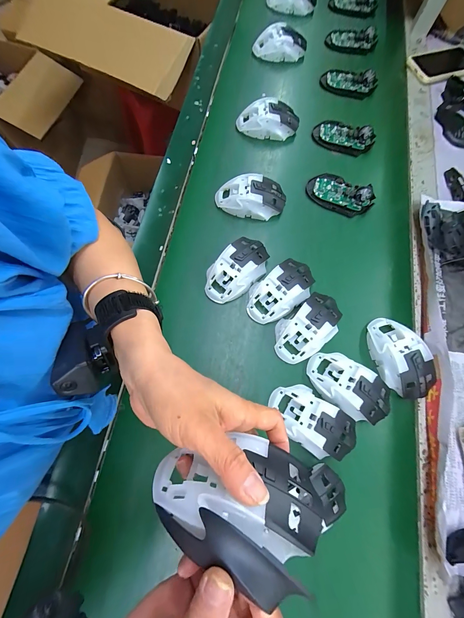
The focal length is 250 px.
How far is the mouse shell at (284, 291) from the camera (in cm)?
37.9
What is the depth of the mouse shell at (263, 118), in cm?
48.2
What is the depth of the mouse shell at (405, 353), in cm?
36.2
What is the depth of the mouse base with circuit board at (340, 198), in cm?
44.8
